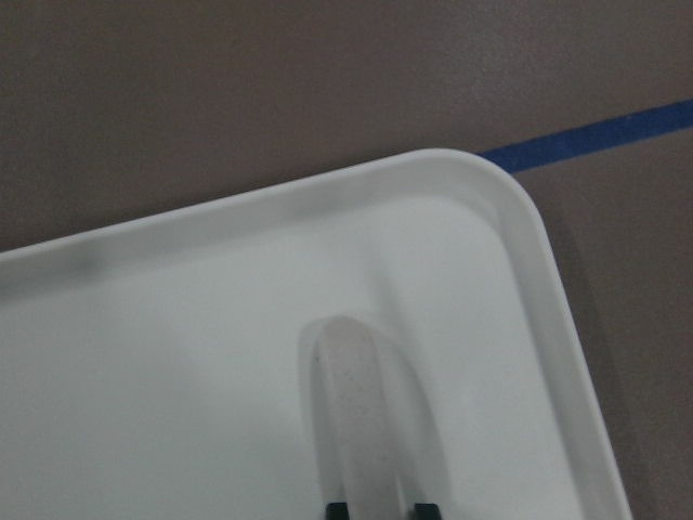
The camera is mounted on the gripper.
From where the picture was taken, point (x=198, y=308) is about 163mm away.
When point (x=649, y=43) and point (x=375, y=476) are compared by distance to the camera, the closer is point (x=375, y=476).
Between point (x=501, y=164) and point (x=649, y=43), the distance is 70mm.
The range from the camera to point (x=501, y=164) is 171mm.
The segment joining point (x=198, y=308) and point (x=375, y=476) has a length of 76mm.
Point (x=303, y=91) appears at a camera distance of 175mm.
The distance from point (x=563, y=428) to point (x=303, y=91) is 140mm.
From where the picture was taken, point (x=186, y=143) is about 172mm away.
